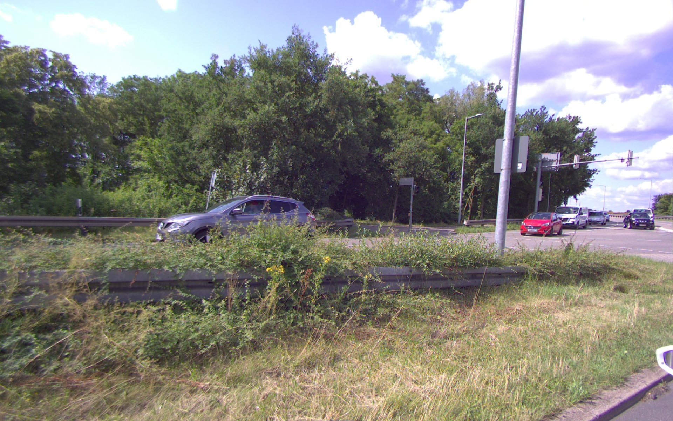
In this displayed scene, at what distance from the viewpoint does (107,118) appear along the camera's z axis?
3245 centimetres

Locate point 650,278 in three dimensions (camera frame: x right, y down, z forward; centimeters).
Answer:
(661, 132, 731)

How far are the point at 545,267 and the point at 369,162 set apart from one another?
2840 centimetres

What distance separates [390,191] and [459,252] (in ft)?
74.6

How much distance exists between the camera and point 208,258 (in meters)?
3.31

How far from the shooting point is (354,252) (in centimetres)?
439

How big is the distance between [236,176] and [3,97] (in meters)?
8.68

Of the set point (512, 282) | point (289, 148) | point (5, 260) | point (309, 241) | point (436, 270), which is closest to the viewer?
point (5, 260)

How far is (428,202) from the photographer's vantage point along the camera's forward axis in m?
28.5

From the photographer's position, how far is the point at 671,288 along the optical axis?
6.55m

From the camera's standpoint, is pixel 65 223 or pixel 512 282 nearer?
pixel 512 282

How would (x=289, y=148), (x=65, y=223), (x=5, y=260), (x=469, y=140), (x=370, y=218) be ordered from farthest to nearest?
(x=469, y=140) → (x=370, y=218) → (x=289, y=148) → (x=65, y=223) → (x=5, y=260)

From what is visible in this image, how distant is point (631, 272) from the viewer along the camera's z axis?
7202mm

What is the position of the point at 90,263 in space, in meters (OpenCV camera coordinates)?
(-2.05, 0.40, 2.85)

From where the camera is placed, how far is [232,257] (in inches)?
136

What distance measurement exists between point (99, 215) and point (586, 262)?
47.0 feet

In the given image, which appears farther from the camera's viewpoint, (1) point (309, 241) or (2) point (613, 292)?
(2) point (613, 292)

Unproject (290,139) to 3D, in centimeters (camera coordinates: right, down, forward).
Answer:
(-258, -374, 1818)

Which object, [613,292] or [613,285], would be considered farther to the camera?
[613,285]

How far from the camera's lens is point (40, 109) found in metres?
25.3

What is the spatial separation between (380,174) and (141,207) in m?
23.2

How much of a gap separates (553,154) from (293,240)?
34863 mm

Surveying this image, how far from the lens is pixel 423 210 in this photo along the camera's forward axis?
93.3ft
